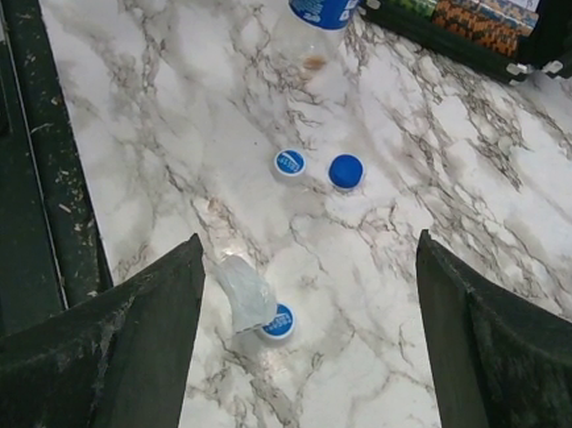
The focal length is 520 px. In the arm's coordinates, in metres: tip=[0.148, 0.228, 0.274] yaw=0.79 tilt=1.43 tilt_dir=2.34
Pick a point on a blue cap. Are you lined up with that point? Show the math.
Blue cap: pixel (345, 169)
Where the gripper would land if it went straight down: (249, 405)
Error right in the image ≈ 0.070 m
Error up in the image ≈ 0.199 m
Image right, in the arm's axes = (cos(yaw), sin(yaw)) = (cos(0.79), sin(0.79)) = (0.704, 0.710)
Image up, in the arm's axes = (-sin(yaw), cos(yaw)) = (-0.710, 0.704)
Move = error right * image right + error up * image up = 0.070 * (0.704, 0.710) + 0.199 * (-0.710, 0.704) = (-0.092, 0.190) m
Target = tip + move = (0.148, 0.228) + (-0.092, 0.190) = (0.056, 0.418) m
Distance to move = sqrt((-0.092)^2 + 0.190^2) = 0.211 m
Lined up (within 0.02 m)? 0.211 >= 0.02, so no
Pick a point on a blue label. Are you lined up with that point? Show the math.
Blue label: pixel (331, 9)
Where the gripper would land if it went straight down: (249, 405)
Error right in the image ≈ 0.040 m
Error up in the image ≈ 0.301 m
Image right, in the arm's axes = (cos(yaw), sin(yaw)) = (cos(0.79), sin(0.79)) = (0.704, 0.710)
Image up, in the arm's axes = (-sin(yaw), cos(yaw)) = (-0.710, 0.704)
Move = error right * image right + error up * image up = 0.040 * (0.704, 0.710) + 0.301 * (-0.710, 0.704) = (-0.186, 0.240) m
Target = tip + move = (0.148, 0.228) + (-0.186, 0.240) = (-0.038, 0.468) m
Distance to move = sqrt((-0.186)^2 + 0.240^2) = 0.304 m
Lined up (within 0.02 m)? 0.304 >= 0.02, so no
